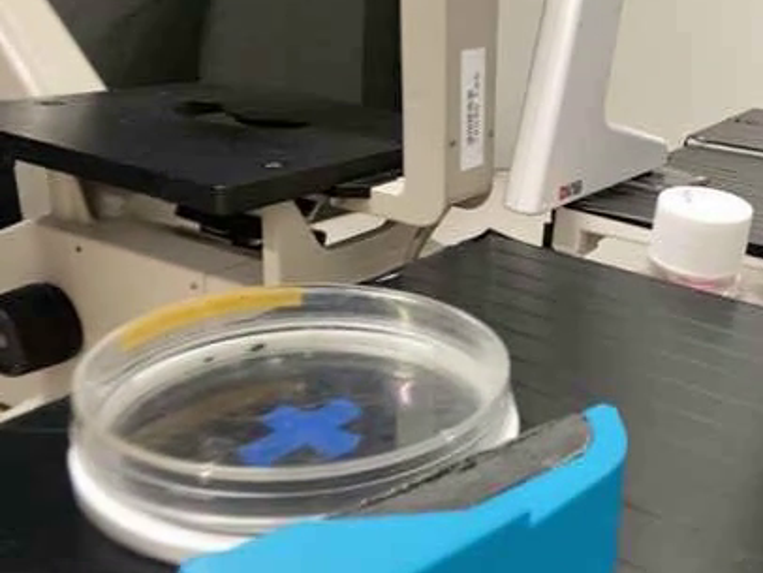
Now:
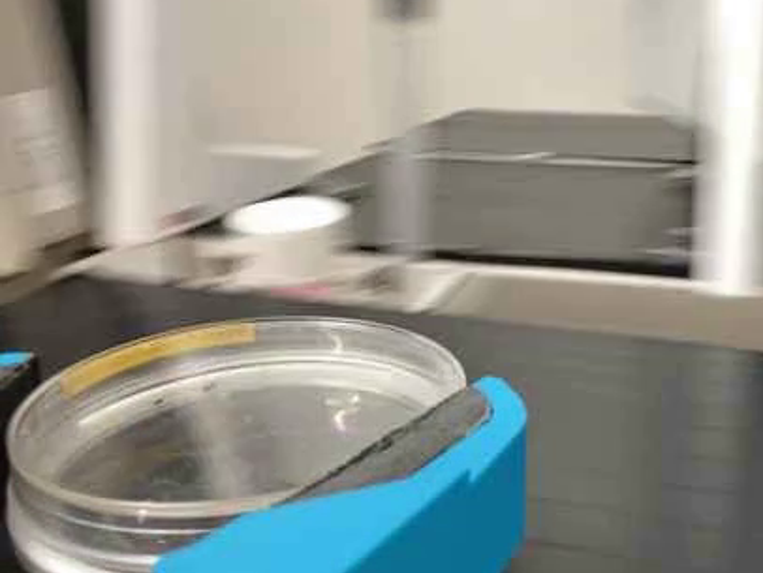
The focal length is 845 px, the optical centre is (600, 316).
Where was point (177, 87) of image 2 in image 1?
[593, 59]
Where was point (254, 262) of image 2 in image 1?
[665, 247]
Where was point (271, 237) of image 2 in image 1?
[697, 227]
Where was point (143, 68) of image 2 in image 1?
[575, 36]
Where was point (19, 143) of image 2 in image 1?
[457, 97]
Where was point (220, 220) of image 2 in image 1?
[596, 197]
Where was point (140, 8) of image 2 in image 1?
out of view
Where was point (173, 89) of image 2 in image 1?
[590, 60]
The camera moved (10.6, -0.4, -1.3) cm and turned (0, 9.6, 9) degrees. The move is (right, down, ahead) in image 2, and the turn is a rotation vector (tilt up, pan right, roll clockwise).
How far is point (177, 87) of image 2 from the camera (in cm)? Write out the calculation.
Same point in image 1: (593, 59)
Lens distortion: small
Without the rotation = (593, 59) rotated by (0, -9.6, -9) degrees = (409, 70)
Disparity in x = 409 - 177 = 232 px
Pixels from centre = 409 - 600 = -191 px
Depth = (focal length · move right - pixels from centre · move ahead) / disparity = (845 · 10.6 - (-191) · (-1.3)) / 232 = (8957 - 248.3) / 232 = 8708.7 / 232 = 37.5 cm
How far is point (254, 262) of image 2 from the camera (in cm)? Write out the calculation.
Same point in image 1: (665, 247)
Lens distortion: small
Without the rotation = (665, 247) rotated by (0, -9.6, -9) degrees = (512, 249)
Disparity in x = 512 - 254 = 258 px
Pixels from centre = 512 - 600 = -88 px
Depth = (focal length · move right - pixels from centre · move ahead) / disparity = (845 · 10.6 - (-88) · (-1.3)) / 258 = (8957 - 114.4) / 258 = 8842.6 / 258 = 34.3 cm
